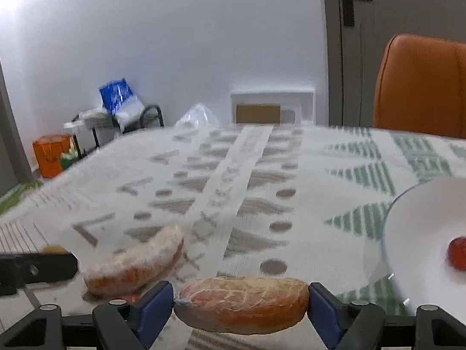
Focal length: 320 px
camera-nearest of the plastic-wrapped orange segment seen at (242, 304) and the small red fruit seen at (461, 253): The plastic-wrapped orange segment.
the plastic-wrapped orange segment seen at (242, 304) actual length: 5.4 centimetres.
